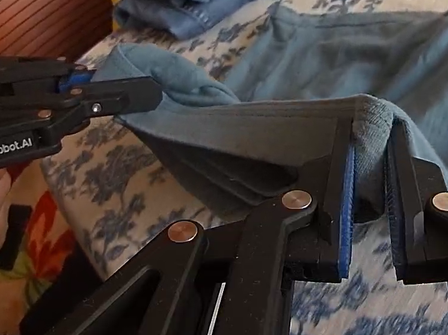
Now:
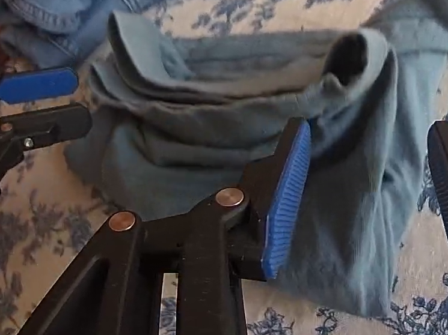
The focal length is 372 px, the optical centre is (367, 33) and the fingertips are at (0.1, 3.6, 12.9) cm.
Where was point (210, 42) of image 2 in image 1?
[332, 17]
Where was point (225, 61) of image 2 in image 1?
[355, 26]
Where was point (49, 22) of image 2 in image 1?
out of view
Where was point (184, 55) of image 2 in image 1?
[314, 24]
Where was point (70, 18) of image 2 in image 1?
out of view
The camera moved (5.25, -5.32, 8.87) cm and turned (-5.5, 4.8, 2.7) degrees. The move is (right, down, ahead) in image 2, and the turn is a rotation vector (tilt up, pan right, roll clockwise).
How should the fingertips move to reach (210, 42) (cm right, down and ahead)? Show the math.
Same point in image 1: (332, 17)
Lens distortion: too large to triangulate
Depth ≈ 24.7 cm
Right of the camera ≈ -11.2 cm
Down from the camera ≈ 0.7 cm
From the fingertips = (right, down, depth) − fingertips = (-11.2, 0.7, 24.7) − (0.1, 3.6, 12.9) = (-11.3, -2.9, 11.8) cm
If I closed now, would that point be between the fingertips? no
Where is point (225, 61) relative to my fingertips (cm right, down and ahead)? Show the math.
Same point in image 1: (355, 26)
Lens distortion: too large to triangulate
Depth ≈ 22.8 cm
Right of the camera ≈ -9.2 cm
Down from the camera ≈ 1.8 cm
From the fingertips = (right, down, depth) − fingertips = (-9.2, 1.8, 22.8) − (0.1, 3.6, 12.9) = (-9.3, -1.8, 9.9) cm
If I closed now, would that point be between the fingertips? no
